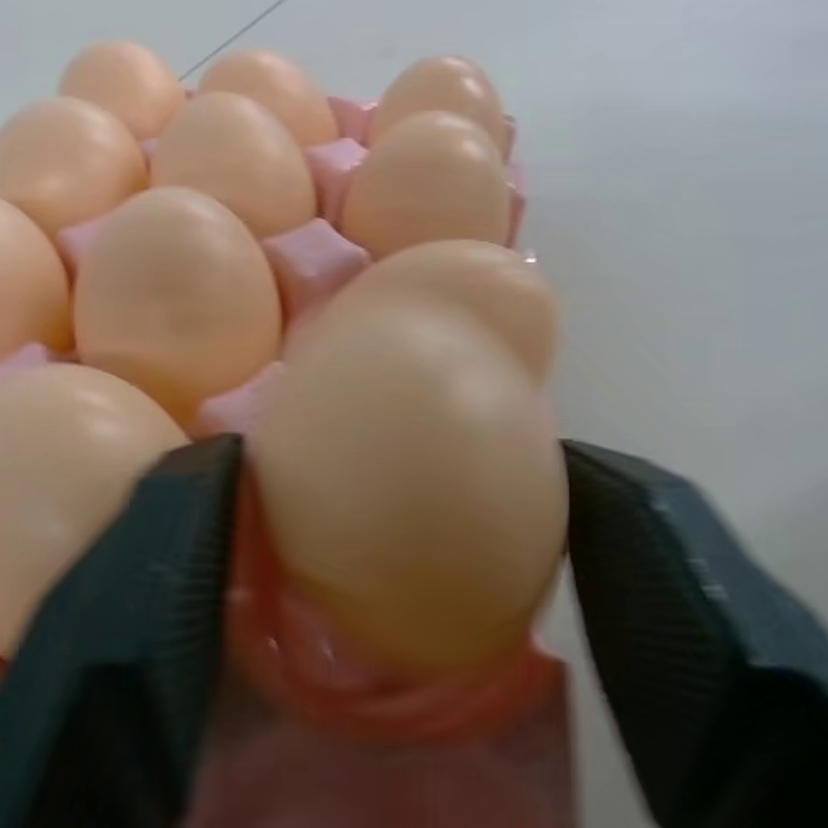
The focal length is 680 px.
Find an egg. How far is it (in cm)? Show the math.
Position in the image: (175, 297)
Edges: (93, 244), (271, 359)
Apparent span = sqrt((271 - 93)^2 + (359 - 244)^2) = 212 px
True span: about 3.8 cm
Depth = focal length * true span / apparent span = 680 * 3.8 / 212 = 12.2 cm
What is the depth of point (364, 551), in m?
0.077
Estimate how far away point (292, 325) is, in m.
0.126
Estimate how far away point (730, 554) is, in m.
0.068
